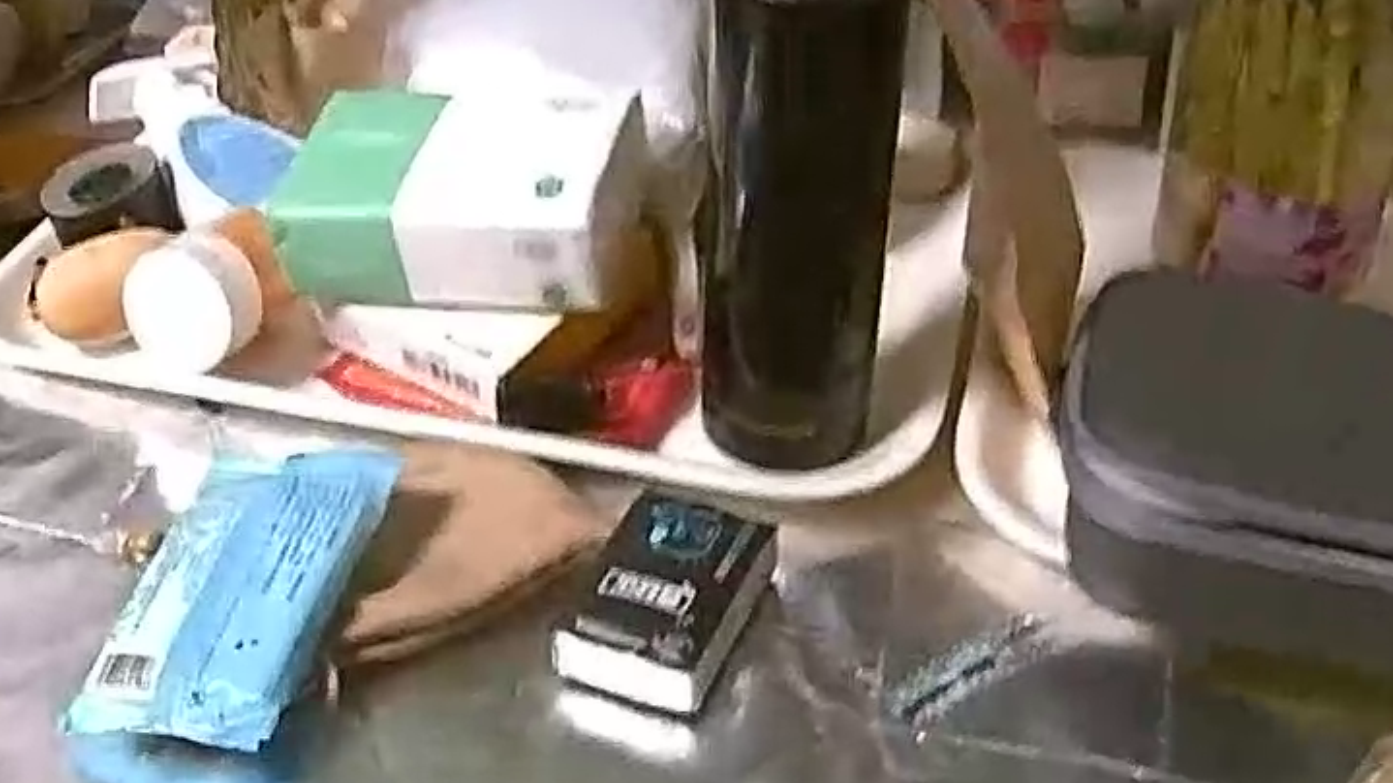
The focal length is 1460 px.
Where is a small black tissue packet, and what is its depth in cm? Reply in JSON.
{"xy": [663, 613], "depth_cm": 45.4}
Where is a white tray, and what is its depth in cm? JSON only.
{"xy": [28, 359], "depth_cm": 60.4}
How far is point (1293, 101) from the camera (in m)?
0.528
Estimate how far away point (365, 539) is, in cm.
48.8
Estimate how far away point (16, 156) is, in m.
0.992
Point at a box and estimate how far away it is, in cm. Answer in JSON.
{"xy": [427, 200], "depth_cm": 53.1}
